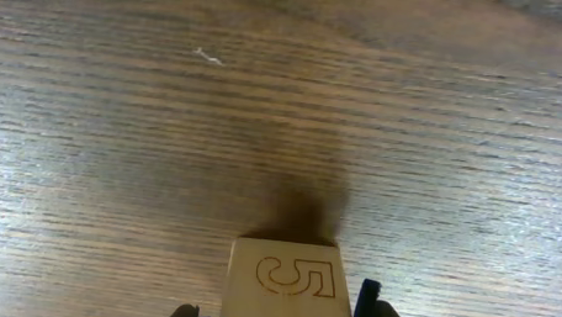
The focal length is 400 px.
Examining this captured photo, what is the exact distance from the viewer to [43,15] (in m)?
0.08

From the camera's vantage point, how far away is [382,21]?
84 mm

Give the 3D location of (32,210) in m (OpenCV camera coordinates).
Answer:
(-0.069, 0.014, 0.107)

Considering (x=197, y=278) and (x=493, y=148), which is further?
(x=197, y=278)

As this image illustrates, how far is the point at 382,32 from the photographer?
85 mm

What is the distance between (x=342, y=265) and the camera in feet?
0.34

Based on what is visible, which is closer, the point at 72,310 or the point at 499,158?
the point at 499,158

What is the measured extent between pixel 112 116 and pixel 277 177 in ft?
0.14

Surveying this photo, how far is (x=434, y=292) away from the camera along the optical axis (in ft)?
0.39

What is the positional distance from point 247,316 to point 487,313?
81 millimetres

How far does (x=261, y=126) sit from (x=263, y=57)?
0.02 metres

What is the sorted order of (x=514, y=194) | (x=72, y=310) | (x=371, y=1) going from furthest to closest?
(x=72, y=310), (x=514, y=194), (x=371, y=1)

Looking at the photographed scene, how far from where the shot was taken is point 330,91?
0.09 meters

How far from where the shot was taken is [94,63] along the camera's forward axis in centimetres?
8.8

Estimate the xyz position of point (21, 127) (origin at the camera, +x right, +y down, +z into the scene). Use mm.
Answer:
(-64, -8, 95)

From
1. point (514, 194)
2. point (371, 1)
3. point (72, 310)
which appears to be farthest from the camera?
point (72, 310)

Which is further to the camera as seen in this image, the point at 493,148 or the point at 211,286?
the point at 211,286

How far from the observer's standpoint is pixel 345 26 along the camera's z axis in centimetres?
8.5

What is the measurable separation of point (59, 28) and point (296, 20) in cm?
5.1

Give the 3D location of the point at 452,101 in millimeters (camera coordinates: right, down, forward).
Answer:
(38, -12, 92)

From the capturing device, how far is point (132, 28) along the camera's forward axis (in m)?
0.09

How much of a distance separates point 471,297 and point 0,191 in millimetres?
138

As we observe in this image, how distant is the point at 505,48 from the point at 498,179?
0.03m
